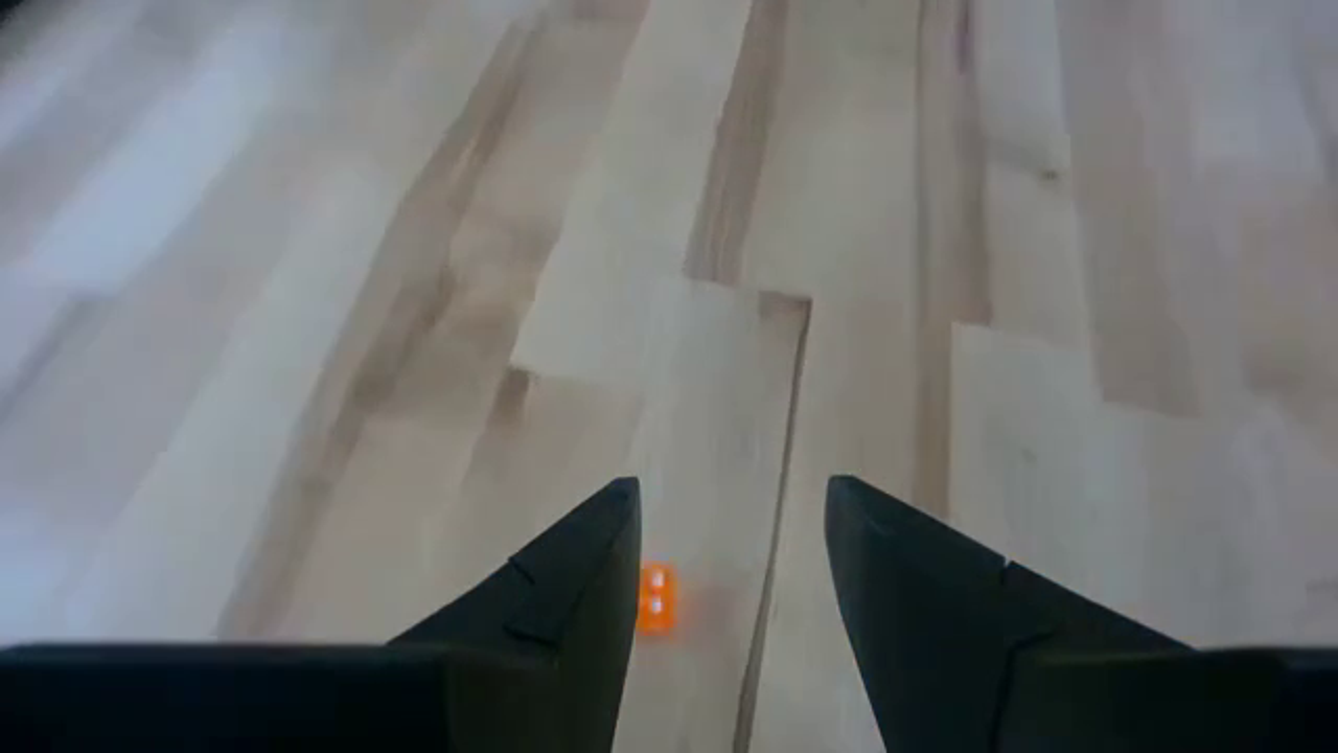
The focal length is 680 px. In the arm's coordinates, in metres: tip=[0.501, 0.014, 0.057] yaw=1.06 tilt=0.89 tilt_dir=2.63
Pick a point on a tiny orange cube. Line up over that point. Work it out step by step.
Tiny orange cube: at (657, 597)
Going straight down, the gripper lands at: (717, 602)
Error right in the picture ≈ -0.014 m
Error up in the picture ≈ 0.001 m
Picture right, in the arm's axes = (cos(yaw), sin(yaw)) = (cos(1.06), sin(1.06)) = (0.489, 0.872)
Picture up, in the arm's axes = (-sin(yaw), cos(yaw)) = (-0.872, 0.489)
Move = error right × picture right + error up × picture up = -0.014 × (0.489, 0.872) + 0.001 × (-0.872, 0.489) = (-0.008, -0.012) m
Goal = tip + move = (0.501, 0.014) + (-0.008, -0.012) = (0.493, 0.002) m
Length of the move = √((-0.008)² + (-0.012)²) = 0.014 m
Lined up before the move (within 0.02 m)? 0.014 < 0.02, so yes
